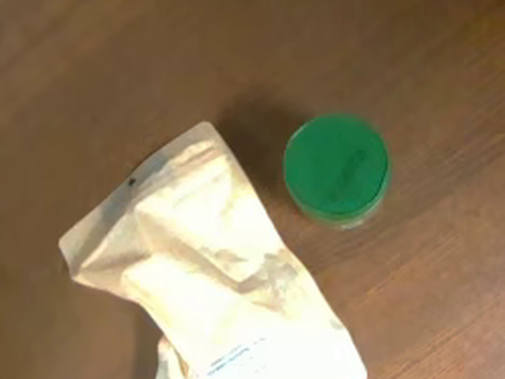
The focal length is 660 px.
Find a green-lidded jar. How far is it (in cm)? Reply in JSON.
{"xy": [337, 159], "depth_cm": 41.5}
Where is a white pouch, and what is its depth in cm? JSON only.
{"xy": [175, 244], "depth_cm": 47.1}
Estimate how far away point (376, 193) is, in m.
0.406
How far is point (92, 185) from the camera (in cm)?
53.8
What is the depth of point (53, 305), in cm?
51.8
